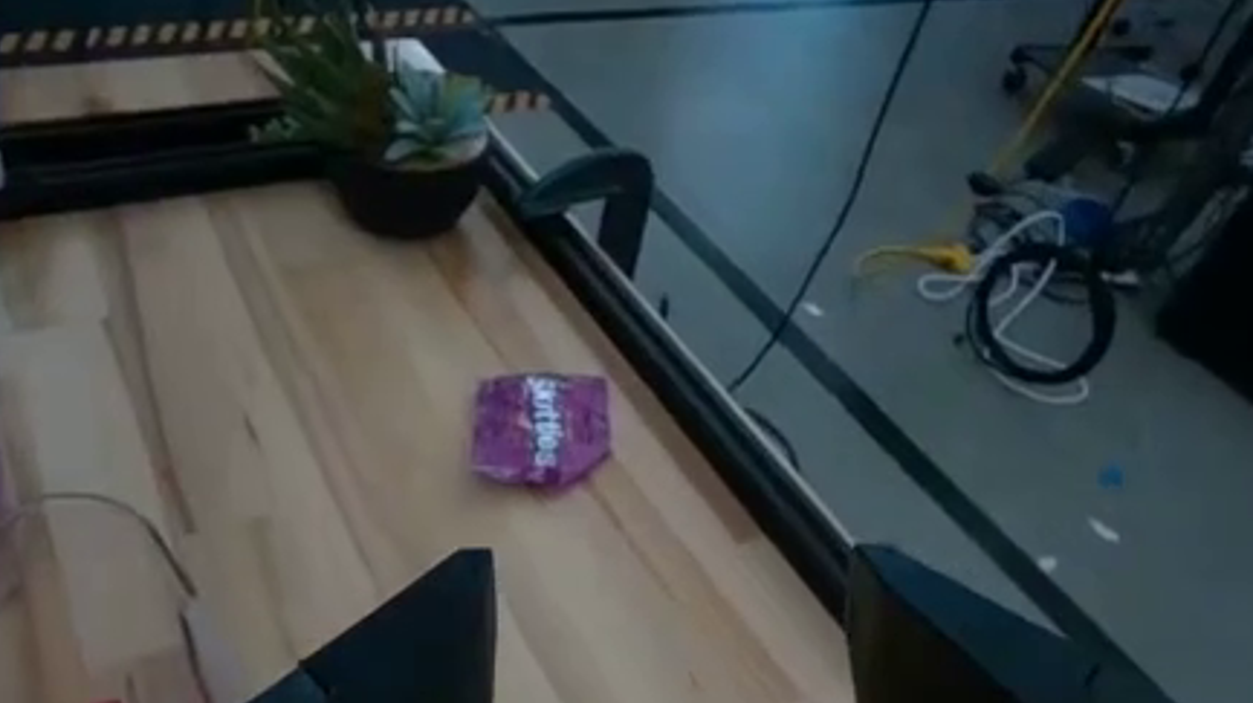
For the purple packet at pixel [542, 409], the width is 0.066 m.
The purple packet at pixel [542, 409] lies at roughly 0.469 m from the camera.
